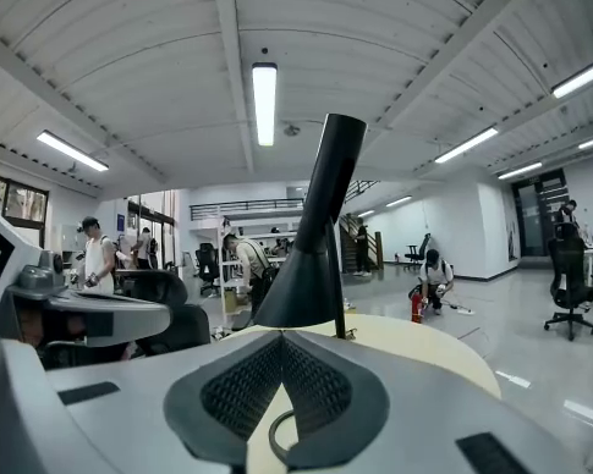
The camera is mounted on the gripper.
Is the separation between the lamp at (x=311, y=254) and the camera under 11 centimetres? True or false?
False
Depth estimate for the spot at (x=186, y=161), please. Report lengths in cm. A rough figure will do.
306
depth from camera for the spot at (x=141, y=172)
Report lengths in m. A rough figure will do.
2.73
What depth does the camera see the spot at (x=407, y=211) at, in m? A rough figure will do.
5.43
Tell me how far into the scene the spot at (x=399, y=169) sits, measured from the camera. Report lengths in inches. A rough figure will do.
165
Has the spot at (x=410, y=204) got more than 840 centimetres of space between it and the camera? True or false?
False
